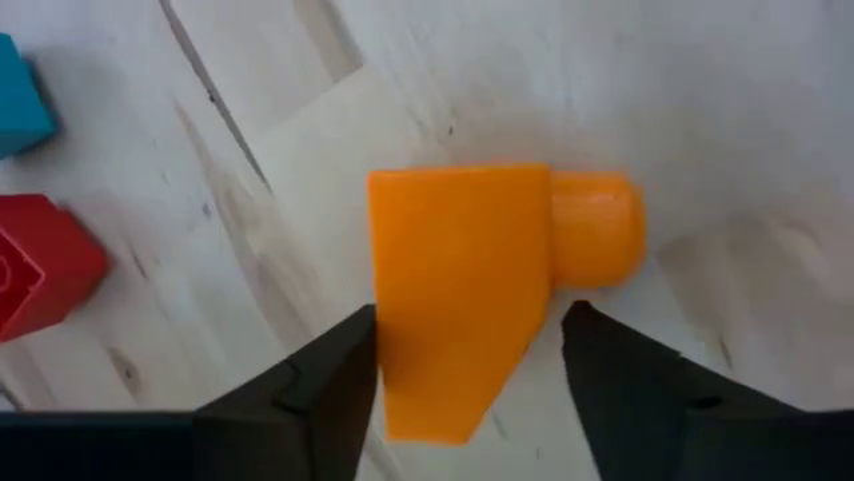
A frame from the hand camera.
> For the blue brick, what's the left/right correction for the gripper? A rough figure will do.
130 millimeters left.
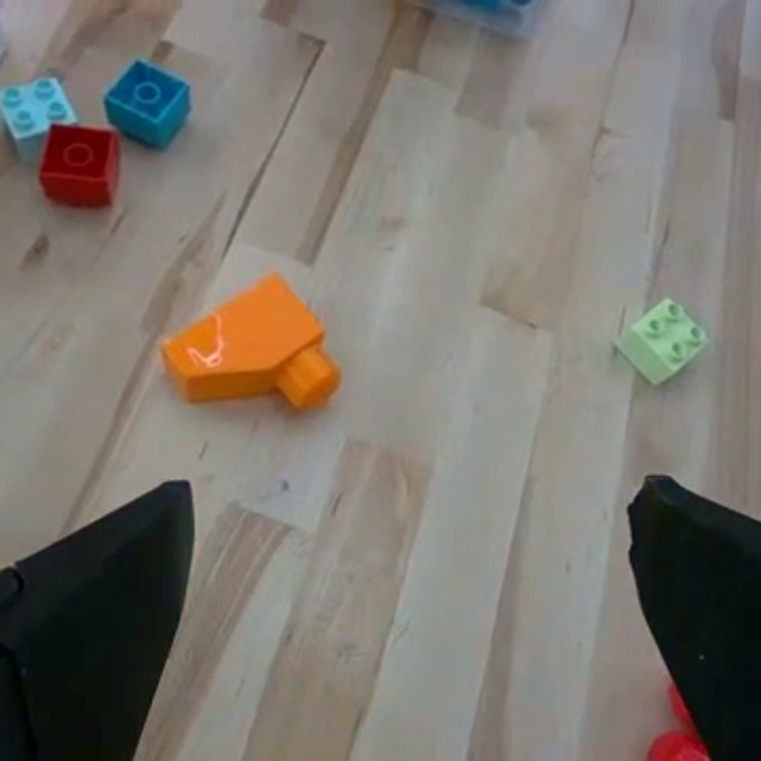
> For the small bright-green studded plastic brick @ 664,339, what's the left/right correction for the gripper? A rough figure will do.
152 millimeters right.
